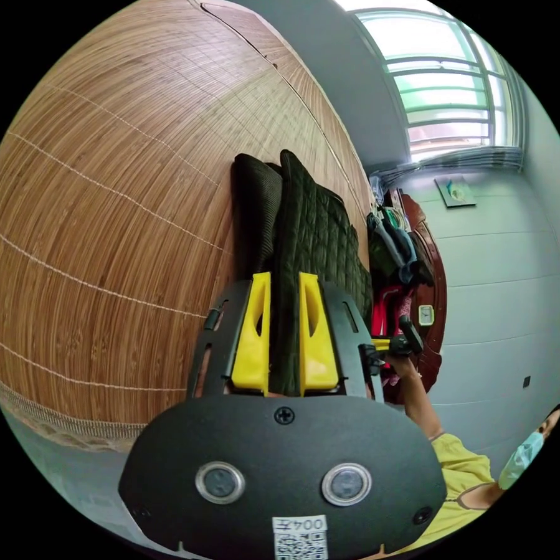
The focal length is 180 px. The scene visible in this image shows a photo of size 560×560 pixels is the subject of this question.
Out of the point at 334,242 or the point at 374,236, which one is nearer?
the point at 334,242

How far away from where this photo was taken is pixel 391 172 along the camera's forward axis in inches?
68.38

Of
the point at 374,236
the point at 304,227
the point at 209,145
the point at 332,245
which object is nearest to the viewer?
the point at 209,145

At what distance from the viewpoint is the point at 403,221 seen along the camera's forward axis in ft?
3.889

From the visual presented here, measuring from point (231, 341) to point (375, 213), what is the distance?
1585 millimetres

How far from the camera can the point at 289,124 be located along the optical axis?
0.321 meters

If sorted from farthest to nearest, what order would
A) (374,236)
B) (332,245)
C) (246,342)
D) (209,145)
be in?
(374,236), (332,245), (209,145), (246,342)

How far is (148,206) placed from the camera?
11.5cm

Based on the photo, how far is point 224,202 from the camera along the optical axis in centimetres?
18.2

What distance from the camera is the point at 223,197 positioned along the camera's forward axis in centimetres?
18.1

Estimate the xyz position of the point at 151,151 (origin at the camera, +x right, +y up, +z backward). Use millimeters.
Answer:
(-119, 118, -110)

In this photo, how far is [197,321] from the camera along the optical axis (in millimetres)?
148

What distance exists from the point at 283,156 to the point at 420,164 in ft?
8.404

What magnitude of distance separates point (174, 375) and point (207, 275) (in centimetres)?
9.6

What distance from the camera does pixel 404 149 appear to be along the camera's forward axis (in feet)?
4.861

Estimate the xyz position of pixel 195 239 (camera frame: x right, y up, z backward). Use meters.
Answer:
(-0.080, 0.038, -0.153)

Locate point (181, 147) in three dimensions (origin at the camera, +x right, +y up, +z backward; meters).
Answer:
(-0.103, 0.136, -0.135)

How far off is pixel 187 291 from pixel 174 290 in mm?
13

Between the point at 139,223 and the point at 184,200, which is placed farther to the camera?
the point at 184,200

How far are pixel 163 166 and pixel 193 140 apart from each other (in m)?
0.055

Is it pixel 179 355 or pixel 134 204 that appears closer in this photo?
pixel 134 204

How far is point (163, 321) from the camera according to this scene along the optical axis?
123mm

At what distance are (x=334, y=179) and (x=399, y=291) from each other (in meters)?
0.970
